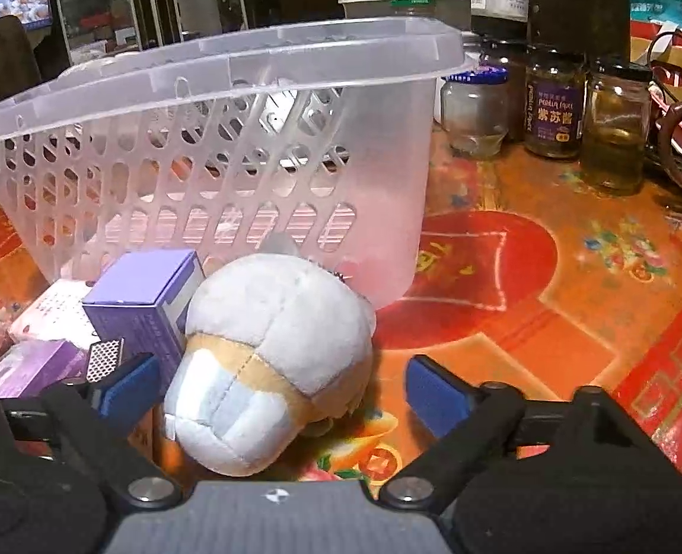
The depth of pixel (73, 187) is 0.181 m.
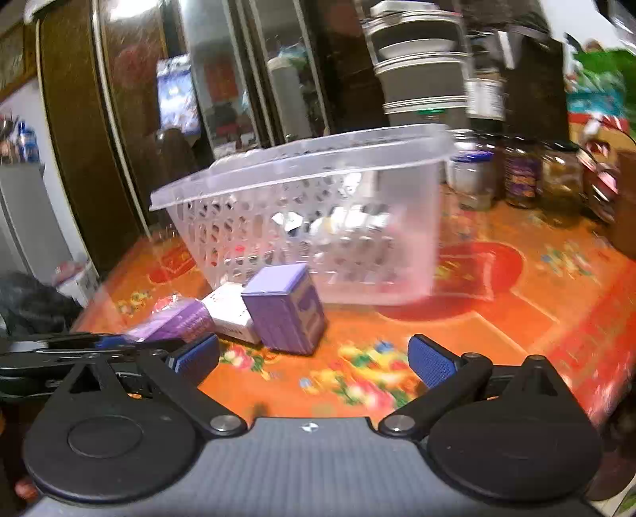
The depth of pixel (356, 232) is 0.204 m.
